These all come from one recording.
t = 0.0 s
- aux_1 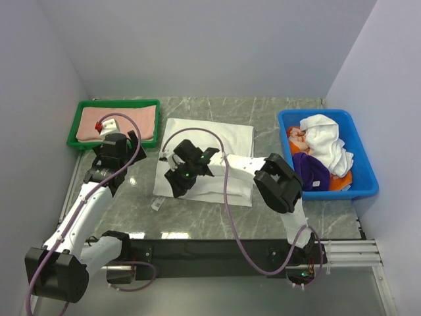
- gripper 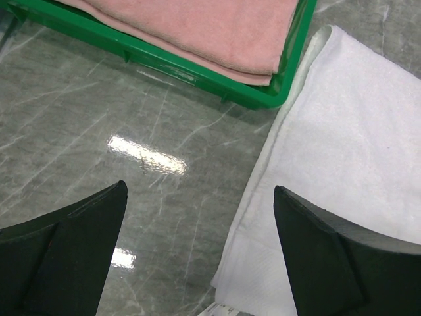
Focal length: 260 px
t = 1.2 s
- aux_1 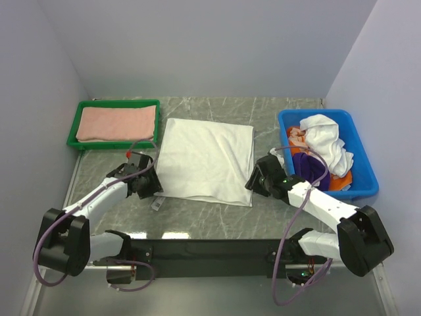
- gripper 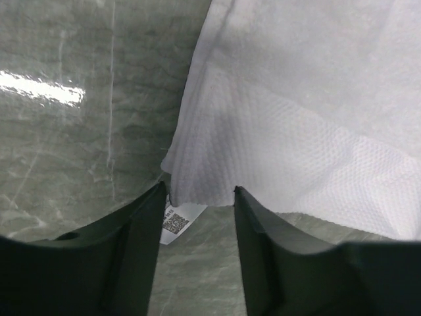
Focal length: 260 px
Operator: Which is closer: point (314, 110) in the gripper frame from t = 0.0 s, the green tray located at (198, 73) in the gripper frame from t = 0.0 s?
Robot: From the camera's viewpoint, the closer of point (314, 110) in the gripper frame from t = 0.0 s and the green tray located at (198, 73) in the gripper frame from t = 0.0 s is the green tray located at (198, 73) in the gripper frame from t = 0.0 s.
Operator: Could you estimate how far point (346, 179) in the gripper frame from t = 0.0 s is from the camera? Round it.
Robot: From the lens, point (346, 179) in the gripper frame from t = 0.0 s is about 0.34 m away.
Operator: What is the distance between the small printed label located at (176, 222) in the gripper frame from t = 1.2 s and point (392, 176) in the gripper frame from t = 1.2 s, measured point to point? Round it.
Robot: The small printed label located at (176, 222) in the gripper frame from t = 1.2 s and point (392, 176) in the gripper frame from t = 1.2 s sit about 0.19 m from each other.
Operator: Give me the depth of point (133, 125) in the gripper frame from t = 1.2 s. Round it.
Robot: The z-distance from the camera to point (133, 125) in the gripper frame from t = 1.2 s is 0.15 m.
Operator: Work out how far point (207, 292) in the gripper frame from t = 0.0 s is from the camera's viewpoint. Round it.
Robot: The estimated depth of point (207, 292) in the gripper frame from t = 0.0 s from the camera is 0.30 m.
